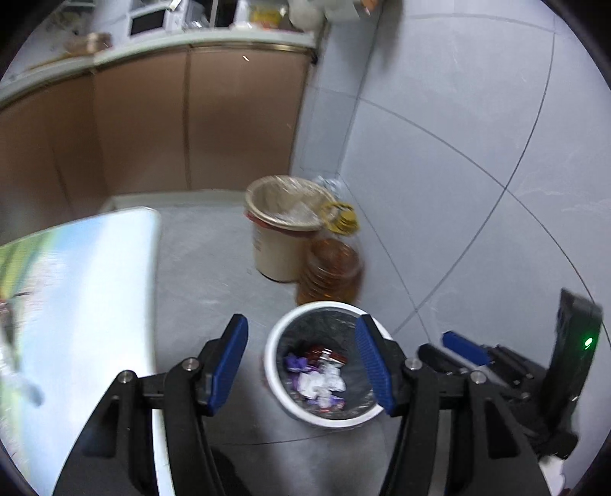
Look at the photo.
The scene depth at point 264,97 is 0.724 meters.
The scene depth at point 221,232 is 0.930 meters.
Point 341,199 and point 486,269 differ in depth, and the closer of them is point 486,269.
The distance from the camera to point 290,421 comes out to 0.493 meters.
As the crow flies, point 341,199 to point 486,269 is 0.584 meters.
Between point 421,160 and point 115,336, the more distant from the lens is point 421,160.
